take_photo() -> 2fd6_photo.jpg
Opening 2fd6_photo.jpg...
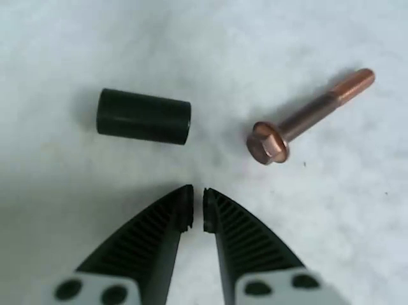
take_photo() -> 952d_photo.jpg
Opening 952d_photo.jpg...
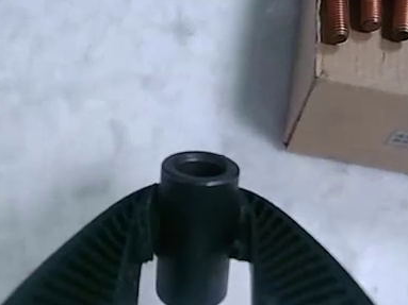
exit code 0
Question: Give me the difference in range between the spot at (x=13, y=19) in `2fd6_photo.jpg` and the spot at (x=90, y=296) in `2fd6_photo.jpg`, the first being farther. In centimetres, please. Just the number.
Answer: 4

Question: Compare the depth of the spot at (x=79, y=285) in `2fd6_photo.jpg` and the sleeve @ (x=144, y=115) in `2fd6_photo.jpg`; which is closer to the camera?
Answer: spot at (x=79, y=285) in `2fd6_photo.jpg`

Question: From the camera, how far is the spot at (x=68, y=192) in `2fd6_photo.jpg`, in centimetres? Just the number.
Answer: 12

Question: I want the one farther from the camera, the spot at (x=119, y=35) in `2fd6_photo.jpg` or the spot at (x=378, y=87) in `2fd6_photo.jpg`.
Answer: spot at (x=378, y=87) in `2fd6_photo.jpg`

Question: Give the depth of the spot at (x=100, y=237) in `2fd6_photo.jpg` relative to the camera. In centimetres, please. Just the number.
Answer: 12

